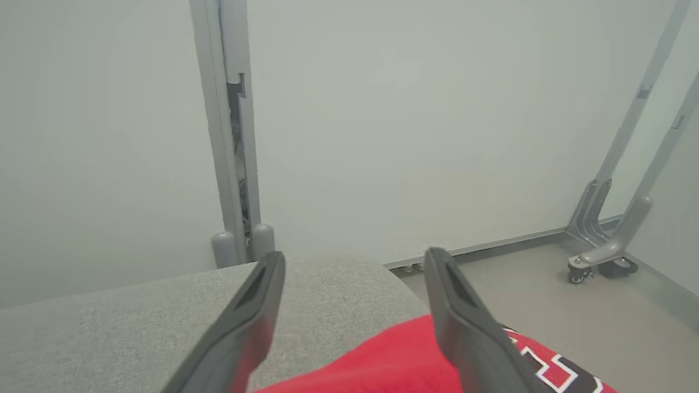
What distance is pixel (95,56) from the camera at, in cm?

Pixel (95,56) sits about 44.6 cm away.

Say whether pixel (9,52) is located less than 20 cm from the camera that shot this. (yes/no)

No.

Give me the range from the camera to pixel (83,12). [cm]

Looks like 42.5 cm.

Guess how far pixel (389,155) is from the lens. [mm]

Its depth is about 664 mm.

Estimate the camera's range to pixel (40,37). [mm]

It's 418 mm away.

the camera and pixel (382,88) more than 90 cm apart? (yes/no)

No.

